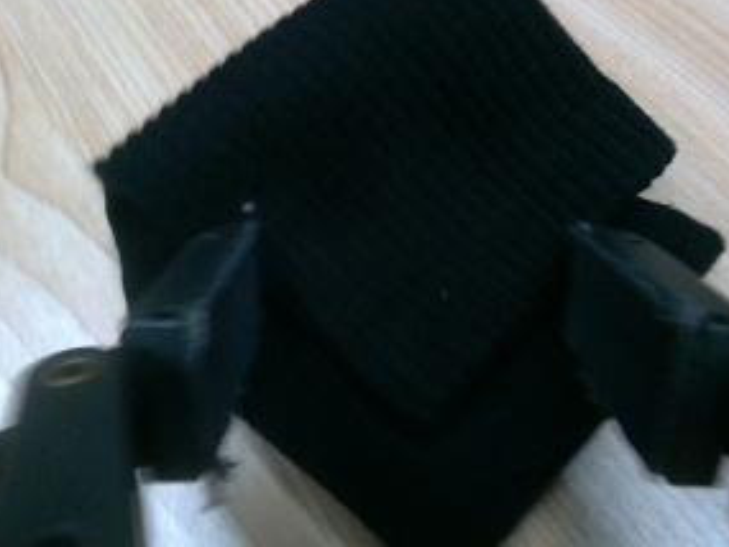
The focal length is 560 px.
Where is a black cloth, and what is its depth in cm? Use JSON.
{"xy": [415, 131], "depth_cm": 9.2}
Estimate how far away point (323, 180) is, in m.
0.092
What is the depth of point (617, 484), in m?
0.098
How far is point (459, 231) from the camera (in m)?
0.090
